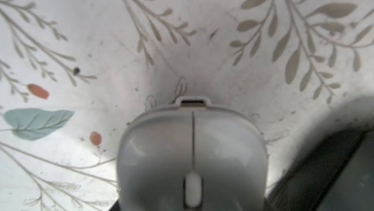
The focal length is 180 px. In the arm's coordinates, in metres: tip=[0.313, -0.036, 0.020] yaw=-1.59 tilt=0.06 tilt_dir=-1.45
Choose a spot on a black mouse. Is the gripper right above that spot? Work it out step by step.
Black mouse: at (362, 186)
Going straight down, the gripper lands at: (187, 183)
Error right in the picture ≈ 0.075 m
Error up in the picture ≈ 0.020 m
Picture right, in the arm's axes = (cos(yaw), sin(yaw)) = (cos(-1.59), sin(-1.59)) = (-0.019, -1.000)
Picture up, in the arm's axes = (-sin(yaw), cos(yaw)) = (1.000, -0.019)
Move = error right × picture right + error up × picture up = 0.075 × (-0.019, -1.000) + 0.020 × (1.000, -0.019) = (0.019, -0.075) m
New position = tip + move = (0.313, -0.036) + (0.019, -0.075) = (0.332, -0.111) m
Length of the move = √(0.019² + (-0.075)²) = 0.077 m
Lined up (within 0.02 m)? 0.077 ≥ 0.02, so no
